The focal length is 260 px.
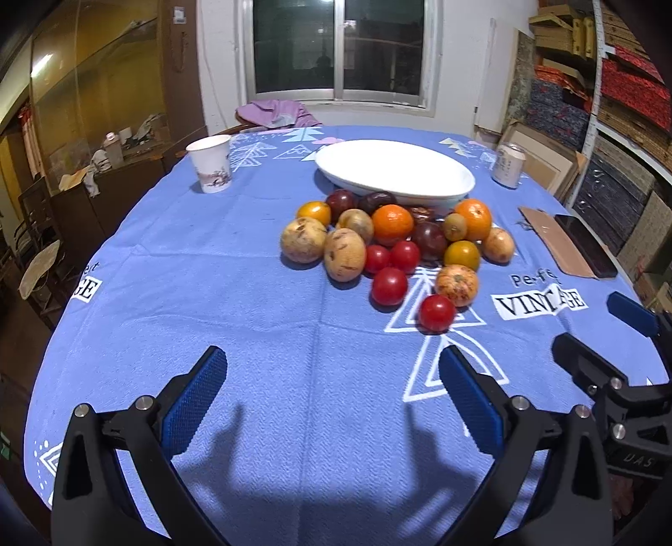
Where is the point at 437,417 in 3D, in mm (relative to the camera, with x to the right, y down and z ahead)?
(69, 92, 141)

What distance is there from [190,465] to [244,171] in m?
0.458

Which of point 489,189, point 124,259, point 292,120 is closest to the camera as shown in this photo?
point 124,259

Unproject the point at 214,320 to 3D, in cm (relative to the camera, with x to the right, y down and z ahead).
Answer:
(-9.8, 3.7, 19.9)

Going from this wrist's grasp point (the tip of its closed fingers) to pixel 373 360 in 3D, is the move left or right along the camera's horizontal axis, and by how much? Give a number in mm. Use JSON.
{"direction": "right", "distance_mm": 30}

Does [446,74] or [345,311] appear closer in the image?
[345,311]

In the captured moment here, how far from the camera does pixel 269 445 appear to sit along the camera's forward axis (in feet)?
0.430

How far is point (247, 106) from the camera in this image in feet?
3.326

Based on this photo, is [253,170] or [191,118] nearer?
[253,170]

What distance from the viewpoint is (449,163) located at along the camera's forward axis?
0.408 m

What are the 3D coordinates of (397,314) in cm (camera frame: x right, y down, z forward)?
(5.6, 3.2, 21.2)

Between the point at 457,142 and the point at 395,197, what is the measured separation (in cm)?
53.3

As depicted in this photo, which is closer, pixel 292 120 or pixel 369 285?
pixel 369 285

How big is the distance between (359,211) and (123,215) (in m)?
1.343

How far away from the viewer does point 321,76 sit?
3.995 feet

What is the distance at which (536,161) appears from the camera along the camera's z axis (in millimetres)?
978

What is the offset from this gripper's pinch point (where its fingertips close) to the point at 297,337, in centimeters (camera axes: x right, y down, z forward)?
(-2.6, 1.1, 6.0)

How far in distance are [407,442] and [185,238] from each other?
31.2 cm

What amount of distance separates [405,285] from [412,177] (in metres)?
0.271

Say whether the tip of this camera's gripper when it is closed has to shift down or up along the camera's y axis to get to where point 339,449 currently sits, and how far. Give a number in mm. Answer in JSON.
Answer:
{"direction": "down", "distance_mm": 69}

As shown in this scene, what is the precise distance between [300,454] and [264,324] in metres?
0.106

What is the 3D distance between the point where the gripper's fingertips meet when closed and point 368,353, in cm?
6.0

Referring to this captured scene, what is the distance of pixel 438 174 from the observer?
411mm

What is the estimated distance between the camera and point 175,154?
0.926 meters

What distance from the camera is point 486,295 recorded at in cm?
22.5

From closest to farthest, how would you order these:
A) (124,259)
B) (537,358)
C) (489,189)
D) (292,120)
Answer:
1. (537,358)
2. (124,259)
3. (489,189)
4. (292,120)

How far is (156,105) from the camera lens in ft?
2.648
